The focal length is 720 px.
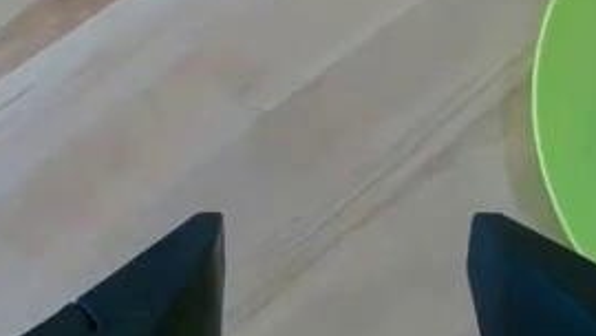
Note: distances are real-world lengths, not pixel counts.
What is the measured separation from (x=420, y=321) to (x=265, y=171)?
9.9cm

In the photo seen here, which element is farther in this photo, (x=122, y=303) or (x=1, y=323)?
(x=1, y=323)

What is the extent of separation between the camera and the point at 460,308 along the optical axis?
13.17 inches

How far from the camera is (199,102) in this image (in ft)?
1.12

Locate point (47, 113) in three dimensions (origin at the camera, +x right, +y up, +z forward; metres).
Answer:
(-0.118, 0.026, 0.336)

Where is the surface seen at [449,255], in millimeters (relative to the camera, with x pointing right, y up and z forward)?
(71, -40, 338)

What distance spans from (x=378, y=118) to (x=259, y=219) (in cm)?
7.5

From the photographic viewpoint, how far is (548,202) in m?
0.34

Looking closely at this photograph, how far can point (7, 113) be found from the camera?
335 millimetres

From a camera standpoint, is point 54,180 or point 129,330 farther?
point 54,180

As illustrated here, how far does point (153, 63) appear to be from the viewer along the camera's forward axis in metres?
0.34

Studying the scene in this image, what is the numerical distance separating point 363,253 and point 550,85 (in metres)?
0.12

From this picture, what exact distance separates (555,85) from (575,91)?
0.01m

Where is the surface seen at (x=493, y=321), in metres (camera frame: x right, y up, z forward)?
(0.026, -0.021, 0.098)

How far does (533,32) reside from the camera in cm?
35.6

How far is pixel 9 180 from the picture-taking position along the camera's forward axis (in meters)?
0.33

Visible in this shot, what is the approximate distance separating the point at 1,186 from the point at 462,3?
24.0 cm

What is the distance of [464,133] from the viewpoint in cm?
34.7

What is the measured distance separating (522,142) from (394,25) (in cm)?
8.5

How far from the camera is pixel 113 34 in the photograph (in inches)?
13.51

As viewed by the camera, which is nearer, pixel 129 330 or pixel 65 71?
pixel 129 330
